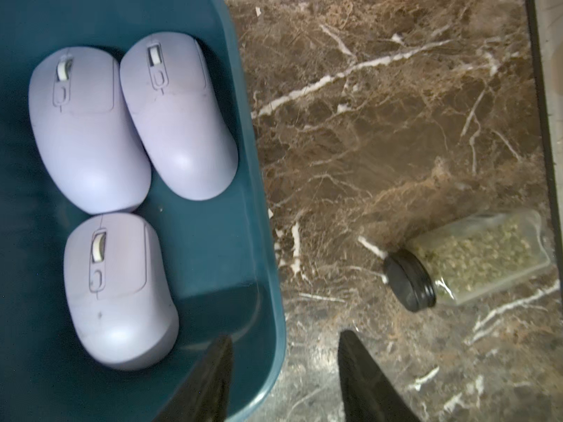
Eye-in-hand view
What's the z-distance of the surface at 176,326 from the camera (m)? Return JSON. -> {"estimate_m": 0.184}
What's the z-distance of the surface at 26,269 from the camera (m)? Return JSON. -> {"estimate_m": 0.152}
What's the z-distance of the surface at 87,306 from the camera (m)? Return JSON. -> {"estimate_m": 0.150}
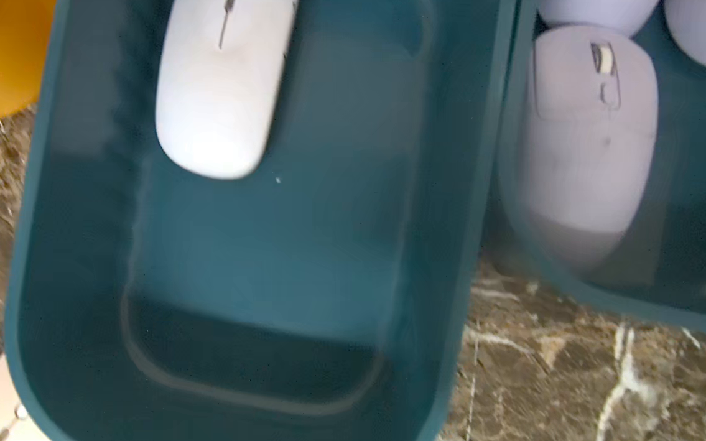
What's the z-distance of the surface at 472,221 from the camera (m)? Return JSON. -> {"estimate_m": 0.154}
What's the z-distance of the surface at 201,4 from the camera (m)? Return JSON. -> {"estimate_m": 0.196}
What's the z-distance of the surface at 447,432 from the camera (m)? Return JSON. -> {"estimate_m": 0.208}
